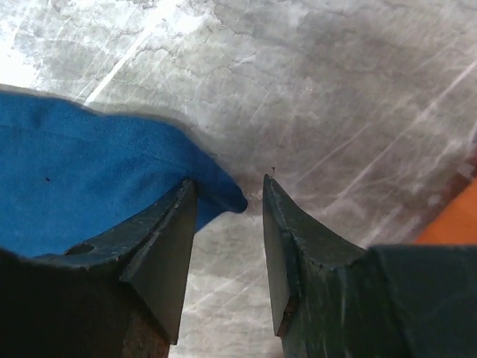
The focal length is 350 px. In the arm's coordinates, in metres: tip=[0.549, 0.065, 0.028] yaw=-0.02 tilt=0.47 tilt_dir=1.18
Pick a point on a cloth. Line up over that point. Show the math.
Cloth: pixel (46, 173)
Where the gripper would land: (226, 176)
Offset right in the image ≈ -0.072 m
Offset up in the image ≈ 0.009 m
Image right, in the arm's axes = (cos(yaw), sin(yaw)) = (cos(-0.02), sin(-0.02)) = (1.000, -0.020)
Image up, in the arm's axes = (-sin(yaw), cos(yaw)) = (0.020, 1.000)
Move = offset right · image right + offset up · image up = -0.072 · (1.000, -0.020) + 0.009 · (0.020, 1.000) = (-0.072, 0.010) m
Target = tip + move = (0.549, 0.065) + (-0.072, 0.010) = (0.477, 0.075) m
Length of the move = √((-0.072)² + 0.010²) = 0.073 m
Already lined up (within 0.02 m)? 0.073 ≥ 0.02, so no
